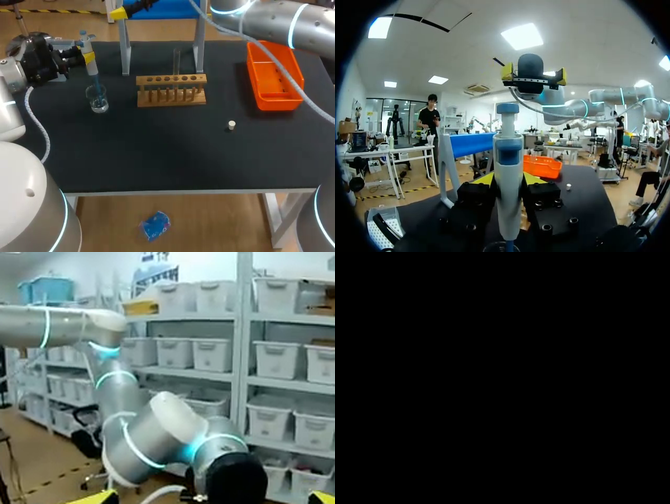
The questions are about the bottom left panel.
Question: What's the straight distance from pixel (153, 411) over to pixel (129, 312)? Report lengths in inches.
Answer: 79.2 in.

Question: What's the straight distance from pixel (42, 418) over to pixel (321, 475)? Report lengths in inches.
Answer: 135.7 in.

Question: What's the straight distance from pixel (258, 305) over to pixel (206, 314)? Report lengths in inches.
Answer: 14.9 in.

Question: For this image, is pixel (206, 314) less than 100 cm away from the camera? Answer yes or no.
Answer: No.

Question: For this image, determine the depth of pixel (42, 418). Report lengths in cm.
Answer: 346.9 cm.

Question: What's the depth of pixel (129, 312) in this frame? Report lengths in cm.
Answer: 229.8 cm.

